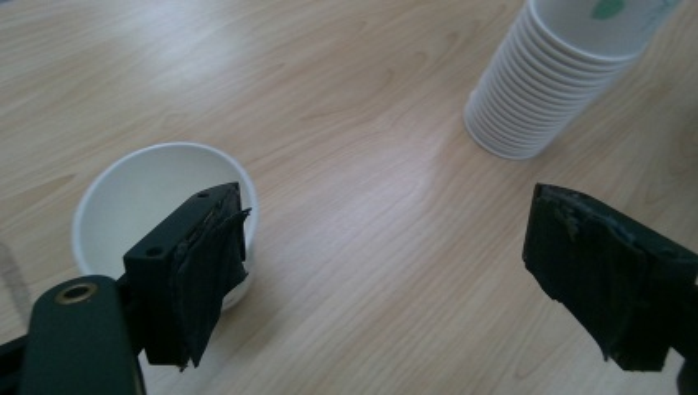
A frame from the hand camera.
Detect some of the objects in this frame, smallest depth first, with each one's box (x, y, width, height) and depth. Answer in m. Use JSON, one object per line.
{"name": "white bowl", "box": [72, 142, 186, 166], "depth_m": 0.163}
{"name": "stacked white paper cup", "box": [464, 0, 214, 160], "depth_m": 0.207}

